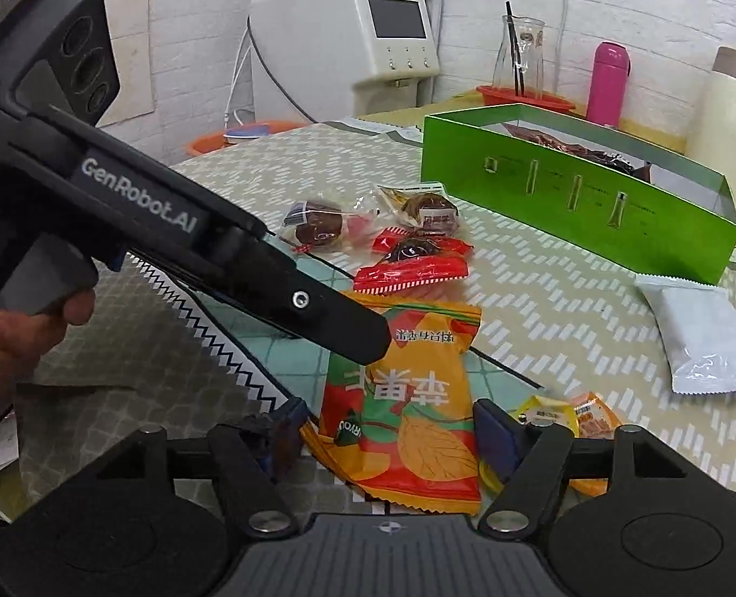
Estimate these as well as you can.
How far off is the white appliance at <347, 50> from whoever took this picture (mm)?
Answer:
716 millimeters
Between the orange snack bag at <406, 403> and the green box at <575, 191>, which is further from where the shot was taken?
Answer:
the green box
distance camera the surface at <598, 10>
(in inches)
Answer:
20.8 inches
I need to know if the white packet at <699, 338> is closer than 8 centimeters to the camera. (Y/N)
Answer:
N
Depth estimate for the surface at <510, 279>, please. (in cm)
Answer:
25.1 centimeters
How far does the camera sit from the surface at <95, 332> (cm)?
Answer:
20.7 centimeters
